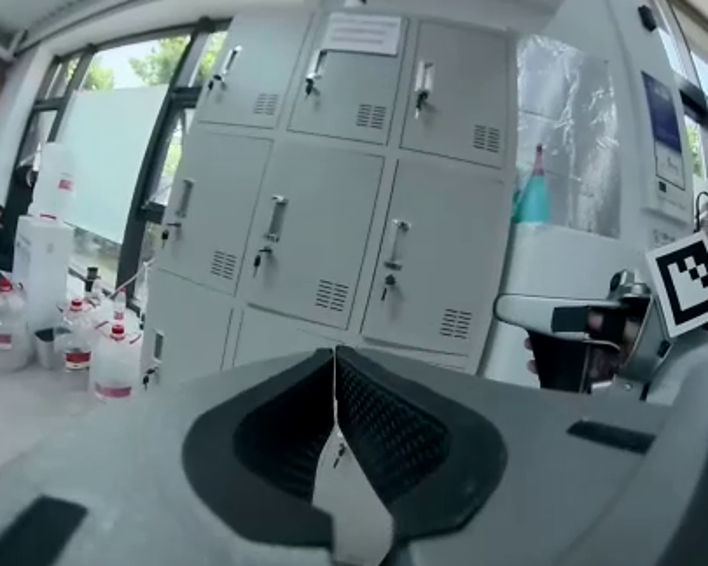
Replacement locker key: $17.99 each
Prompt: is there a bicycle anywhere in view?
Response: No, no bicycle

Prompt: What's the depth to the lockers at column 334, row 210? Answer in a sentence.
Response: Relative to the camera, the lockers at column 334, row 210 sit at a depth of 59.1cm.

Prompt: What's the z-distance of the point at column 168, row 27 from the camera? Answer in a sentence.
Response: The image puts the point at column 168, row 27 at a depth of 118.8cm.

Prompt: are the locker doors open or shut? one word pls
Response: Shut

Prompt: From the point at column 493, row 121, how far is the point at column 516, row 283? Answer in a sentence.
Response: From the point at column 493, row 121 to the point at column 516, row 283 it is 39.4cm.

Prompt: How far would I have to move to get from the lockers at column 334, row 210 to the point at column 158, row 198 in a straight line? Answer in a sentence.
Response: The lockers at column 334, row 210 and the point at column 158, row 198 sit about 152.6cm from each other.

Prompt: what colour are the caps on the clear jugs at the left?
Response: Red

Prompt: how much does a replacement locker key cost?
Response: $17.99 each

